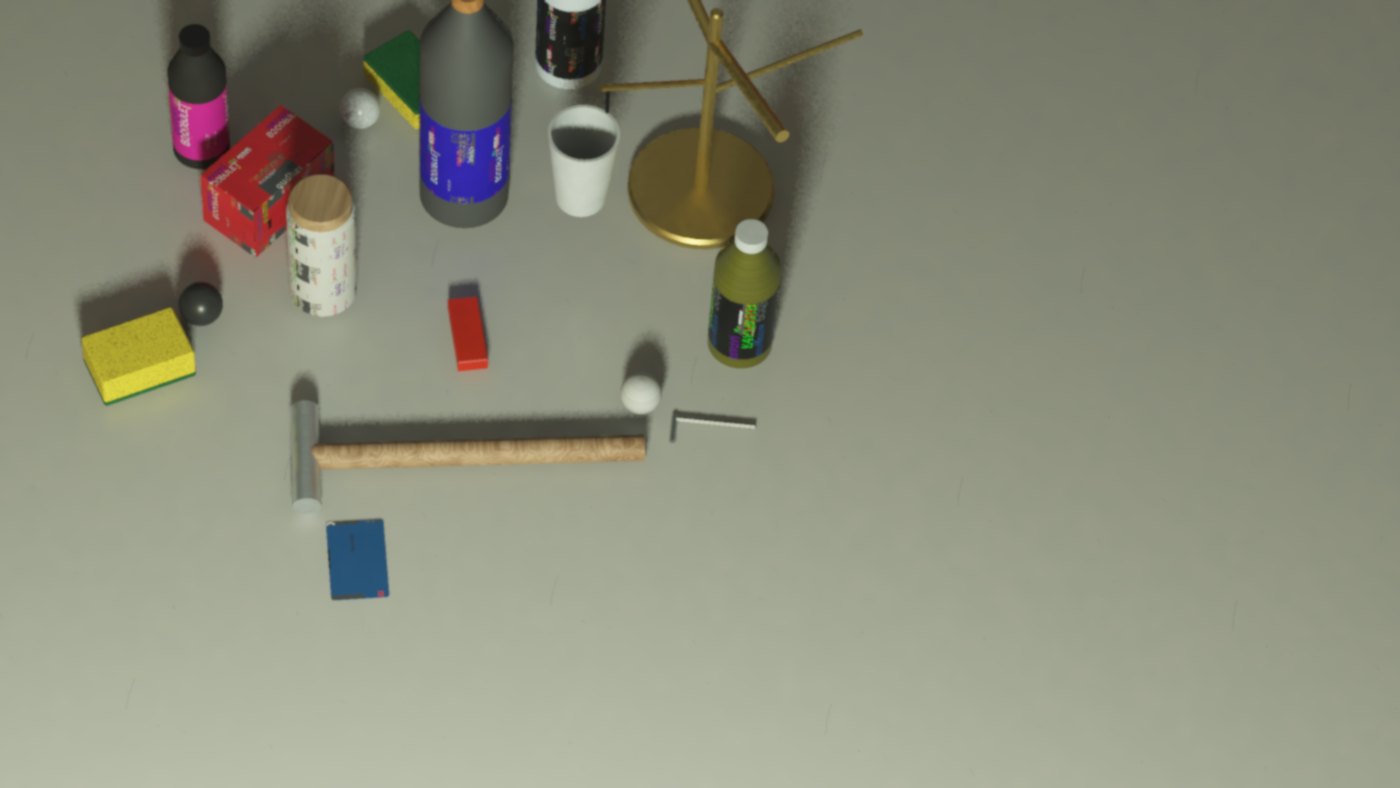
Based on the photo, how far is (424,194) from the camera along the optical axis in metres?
4.262

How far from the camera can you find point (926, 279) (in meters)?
4.266

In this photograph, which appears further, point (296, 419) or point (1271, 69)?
point (1271, 69)

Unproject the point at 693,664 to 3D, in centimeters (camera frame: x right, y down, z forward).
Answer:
(-0.6, 24.8, 400.4)

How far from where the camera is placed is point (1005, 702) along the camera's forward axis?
3999mm

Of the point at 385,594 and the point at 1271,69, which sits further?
the point at 1271,69

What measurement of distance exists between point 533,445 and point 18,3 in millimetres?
752

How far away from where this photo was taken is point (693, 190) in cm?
429.4

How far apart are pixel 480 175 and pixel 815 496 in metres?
0.453

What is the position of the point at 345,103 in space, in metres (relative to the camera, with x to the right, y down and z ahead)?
(-0.350, -0.287, 4.307)

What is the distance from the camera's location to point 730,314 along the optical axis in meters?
4.125

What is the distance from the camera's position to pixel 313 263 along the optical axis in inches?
162.35

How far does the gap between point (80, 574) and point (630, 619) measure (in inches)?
20.02

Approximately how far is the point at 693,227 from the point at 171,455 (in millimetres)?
563

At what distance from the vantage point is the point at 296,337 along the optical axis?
13.732 ft

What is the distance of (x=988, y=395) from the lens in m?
4.192
